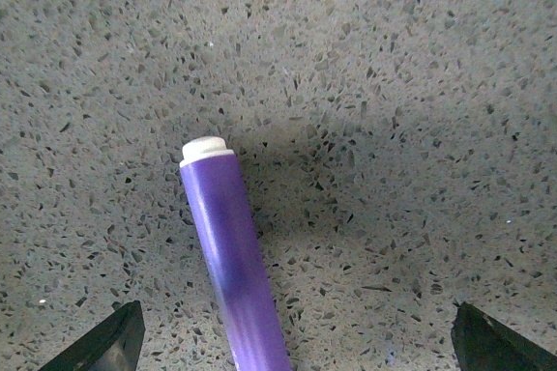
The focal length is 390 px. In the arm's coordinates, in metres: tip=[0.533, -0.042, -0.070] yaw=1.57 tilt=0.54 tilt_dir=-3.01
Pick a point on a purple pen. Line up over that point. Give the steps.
Purple pen: pixel (210, 166)
Going straight down, the gripper lands at: (290, 309)
Gap right in the image: about -0.022 m
Gap up in the image: about 0.039 m
Image right, in the arm's axes = (cos(yaw), sin(yaw)) = (cos(1.57), sin(1.57)) = (0.001, 1.000)
Image up, in the arm's axes = (-sin(yaw), cos(yaw)) = (-1.000, 0.001)
Move = gap right * image right + gap up * image up = -0.022 * (0.001, 1.000) + 0.039 * (-1.000, 0.001) = (-0.039, -0.022) m
New position = tip + move = (0.533, -0.042) + (-0.039, -0.022) = (0.494, -0.064) m
Length of the move = sqrt((-0.039)^2 + (-0.022)^2) = 0.045 m
Lined up before the move (within 0.02 m)? 0.045 >= 0.02, so no
